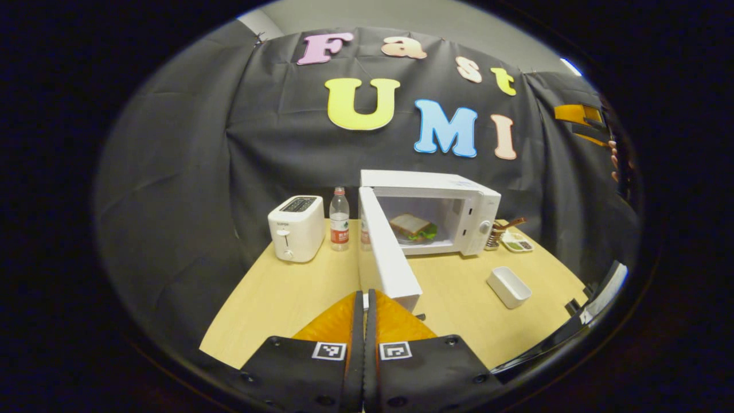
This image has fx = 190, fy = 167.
[request] Which is nearer in depth, the spot at (269, 287) or the spot at (394, 161)?
[reply] The spot at (269, 287)
[request] Find the distance between the spot at (394, 161) and the spot at (290, 183). I need it in centimetres.
[reply] 47.9cm
[request] Depth reading at the spot at (290, 183), in centimetres?
[reply] 76.1cm
[request] What's the range from the camera to the spot at (349, 125), in centimetres?
[reply] 71.2cm
[request] how far is the spot at (349, 125) from the spot at (475, 322) in real life
I need it in centimetres.
[reply] 89.5cm
[request] In terms of distance to the camera, which is greater: the spot at (296, 273) or the spot at (475, 322)?
[reply] The spot at (296, 273)
[request] Find the distance between the spot at (297, 125) and the camera. I need it in centimetres.
[reply] 67.1cm
